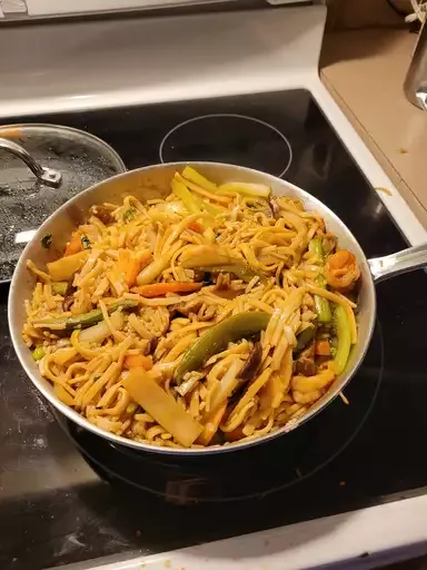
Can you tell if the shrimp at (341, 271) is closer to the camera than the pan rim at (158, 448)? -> No
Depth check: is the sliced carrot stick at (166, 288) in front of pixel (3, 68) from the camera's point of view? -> Yes
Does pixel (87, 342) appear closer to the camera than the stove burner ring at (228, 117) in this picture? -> Yes
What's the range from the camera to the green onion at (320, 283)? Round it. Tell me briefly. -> About 78 cm from the camera.
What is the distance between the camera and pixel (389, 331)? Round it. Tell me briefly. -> About 85 cm.
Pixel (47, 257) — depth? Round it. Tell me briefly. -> About 82 cm from the camera.
